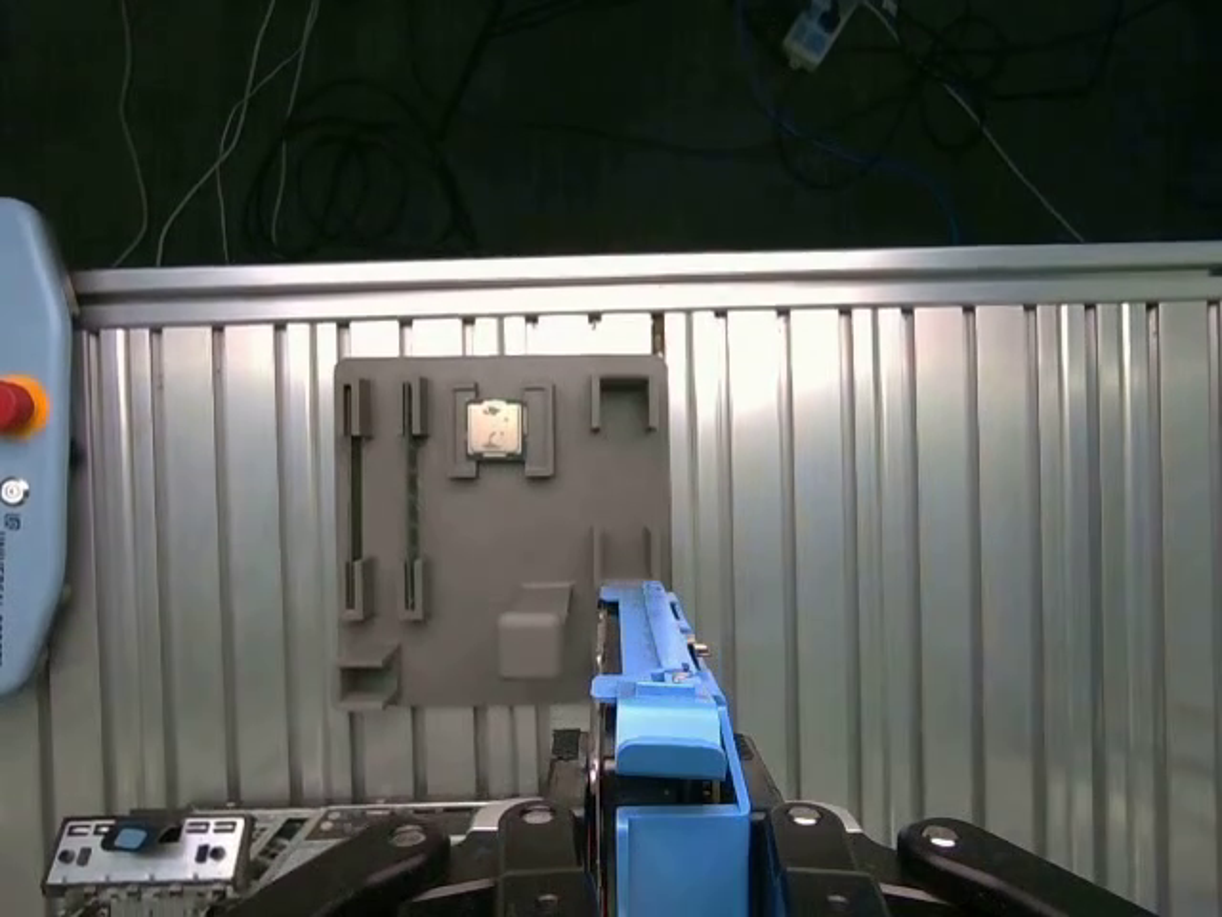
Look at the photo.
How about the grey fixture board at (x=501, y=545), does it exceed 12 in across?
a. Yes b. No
b.

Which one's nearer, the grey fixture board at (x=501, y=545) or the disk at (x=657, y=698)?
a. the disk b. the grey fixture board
a.

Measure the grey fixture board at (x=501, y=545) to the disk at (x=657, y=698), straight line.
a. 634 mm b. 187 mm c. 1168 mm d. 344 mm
d.

